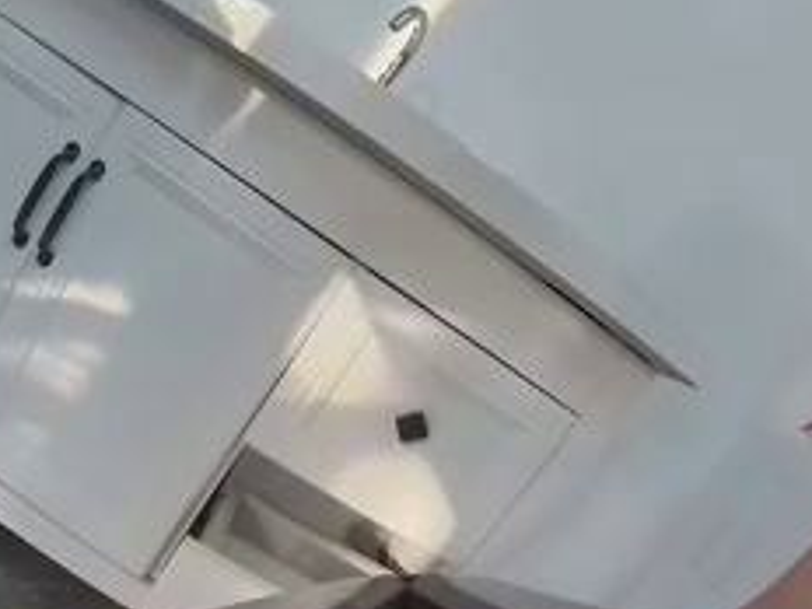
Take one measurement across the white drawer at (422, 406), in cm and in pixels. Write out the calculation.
True size ≈ 22.6 cm
Edges: (354, 509), (467, 340)
Size in the image = √((467 - 354)² + (509 - 340)²) = 203 px
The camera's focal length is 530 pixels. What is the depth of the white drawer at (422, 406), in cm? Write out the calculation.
Distance = focal length × true size / size in the image = 530 × 22.6 / 203 = 59.0 cm
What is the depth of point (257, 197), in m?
0.520
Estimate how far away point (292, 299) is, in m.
0.537
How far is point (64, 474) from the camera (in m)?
0.542
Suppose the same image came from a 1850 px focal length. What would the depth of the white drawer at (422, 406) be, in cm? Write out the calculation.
Distance = focal length × true size / size in the image = 1850 × 22.6 / 203 = 206.0 cm
